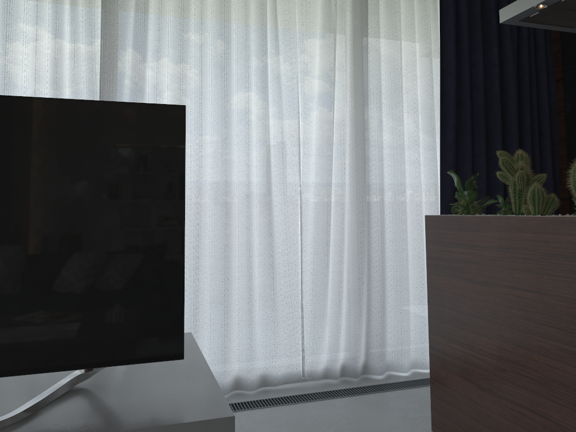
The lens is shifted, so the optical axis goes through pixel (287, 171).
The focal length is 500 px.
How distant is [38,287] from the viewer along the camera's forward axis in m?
1.26

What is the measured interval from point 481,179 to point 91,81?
2.42 metres

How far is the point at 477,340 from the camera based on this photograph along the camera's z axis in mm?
1949

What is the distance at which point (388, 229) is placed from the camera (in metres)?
3.10

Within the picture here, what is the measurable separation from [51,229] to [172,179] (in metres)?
0.33

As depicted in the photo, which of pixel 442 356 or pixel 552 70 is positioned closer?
pixel 442 356

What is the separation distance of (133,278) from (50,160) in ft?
1.24

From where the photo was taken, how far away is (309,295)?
9.47 ft

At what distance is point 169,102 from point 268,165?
2.13 feet

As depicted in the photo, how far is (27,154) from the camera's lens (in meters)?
1.28

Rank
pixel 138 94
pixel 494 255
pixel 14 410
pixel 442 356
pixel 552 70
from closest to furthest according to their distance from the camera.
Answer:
pixel 14 410, pixel 494 255, pixel 442 356, pixel 138 94, pixel 552 70

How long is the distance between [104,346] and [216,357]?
1.49 meters

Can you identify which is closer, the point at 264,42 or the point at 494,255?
the point at 494,255

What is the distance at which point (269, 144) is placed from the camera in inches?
111

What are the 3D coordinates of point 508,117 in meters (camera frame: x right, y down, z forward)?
(1.47, -0.36, 3.32)

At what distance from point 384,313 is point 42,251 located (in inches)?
86.6

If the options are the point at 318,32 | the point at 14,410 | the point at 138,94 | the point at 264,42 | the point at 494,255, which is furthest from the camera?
the point at 318,32

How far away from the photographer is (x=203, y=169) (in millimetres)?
2736

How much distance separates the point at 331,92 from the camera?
294 centimetres

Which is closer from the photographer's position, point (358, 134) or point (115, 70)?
point (115, 70)

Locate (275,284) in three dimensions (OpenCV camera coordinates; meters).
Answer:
(-0.07, 0.64, 2.79)

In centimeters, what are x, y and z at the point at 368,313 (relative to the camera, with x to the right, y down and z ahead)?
(49, 85, 299)

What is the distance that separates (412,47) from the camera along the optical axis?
3201mm
